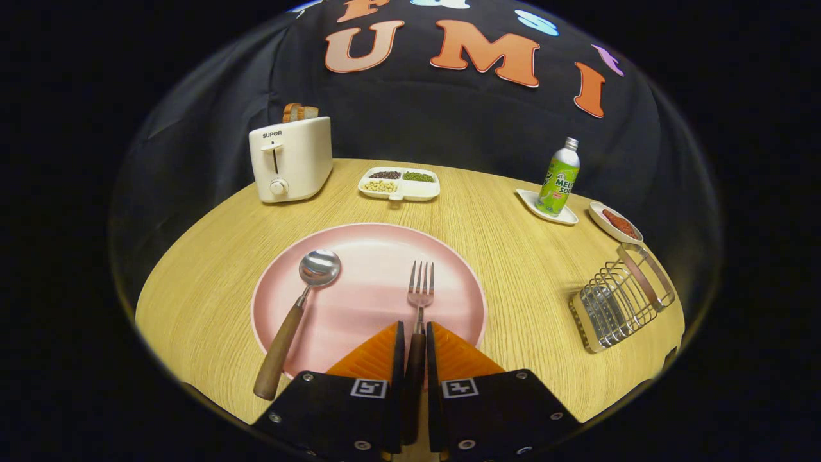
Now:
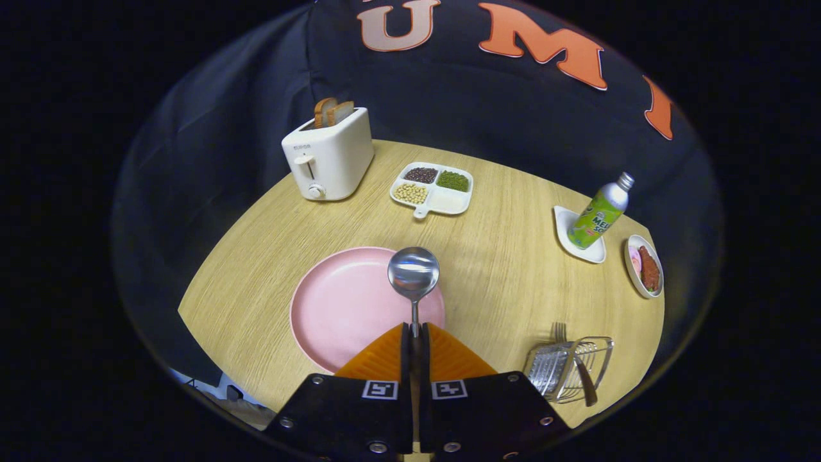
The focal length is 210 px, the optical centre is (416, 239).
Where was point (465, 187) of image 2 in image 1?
[431, 180]
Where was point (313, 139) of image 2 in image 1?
[283, 127]
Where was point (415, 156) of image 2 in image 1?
[375, 166]
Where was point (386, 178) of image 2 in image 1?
[349, 182]
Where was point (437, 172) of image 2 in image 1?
[400, 173]
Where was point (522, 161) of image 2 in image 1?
[471, 165]
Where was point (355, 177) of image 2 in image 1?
[319, 177]
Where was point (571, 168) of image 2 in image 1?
[519, 164]
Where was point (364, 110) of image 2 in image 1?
[327, 118]
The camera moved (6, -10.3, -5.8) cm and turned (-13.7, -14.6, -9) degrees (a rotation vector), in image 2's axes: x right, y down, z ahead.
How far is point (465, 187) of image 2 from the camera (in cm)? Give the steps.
Match in image 1: (431, 180)
Lens distortion: too large to triangulate
Depth by eye ≈ 42.9 cm
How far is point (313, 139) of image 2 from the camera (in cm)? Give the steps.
Match in image 1: (283, 127)
Lens distortion: too large to triangulate
Depth by eye ≈ 28.2 cm
